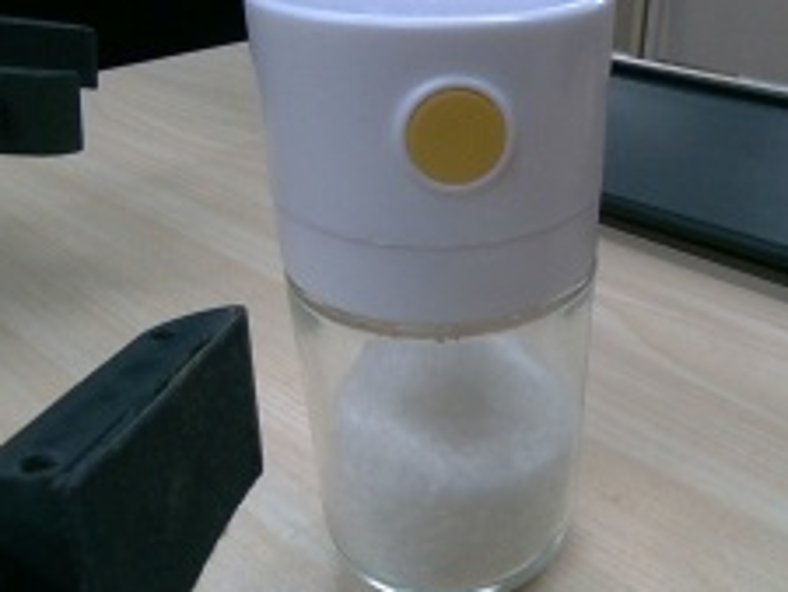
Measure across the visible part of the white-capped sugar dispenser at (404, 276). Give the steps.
True size ≈ 5.4 cm
Opposite edges: (288, 276), (593, 276)
Size in the image = 593 − 288 = 305 px
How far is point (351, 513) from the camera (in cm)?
15.8
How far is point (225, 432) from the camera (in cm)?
8.7
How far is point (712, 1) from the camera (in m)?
1.70
